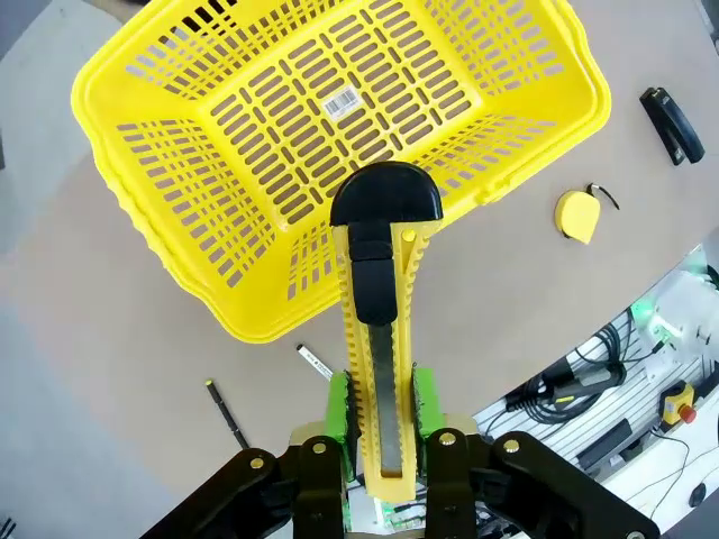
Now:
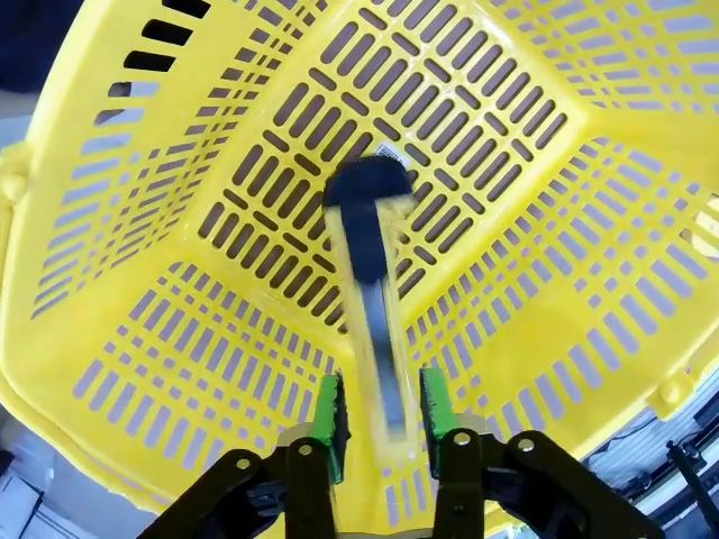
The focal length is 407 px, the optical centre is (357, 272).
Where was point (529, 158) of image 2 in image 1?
[439, 123]
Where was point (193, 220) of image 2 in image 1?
[212, 101]
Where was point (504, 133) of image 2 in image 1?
[426, 103]
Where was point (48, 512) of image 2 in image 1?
out of view
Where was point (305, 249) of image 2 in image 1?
[278, 141]
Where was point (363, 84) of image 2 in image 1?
[348, 50]
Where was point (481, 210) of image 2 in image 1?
[400, 148]
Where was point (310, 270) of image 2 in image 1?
[276, 156]
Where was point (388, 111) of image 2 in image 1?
[357, 69]
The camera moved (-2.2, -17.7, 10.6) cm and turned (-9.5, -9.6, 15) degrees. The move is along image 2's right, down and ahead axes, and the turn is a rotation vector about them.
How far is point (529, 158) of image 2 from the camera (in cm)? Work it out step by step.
In image 1: (439, 123)
Lens distortion: too large to triangulate
Depth ≈ 27.1 cm
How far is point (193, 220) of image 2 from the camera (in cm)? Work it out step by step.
In image 1: (212, 101)
Lens distortion: too large to triangulate
Depth ≈ 29.2 cm
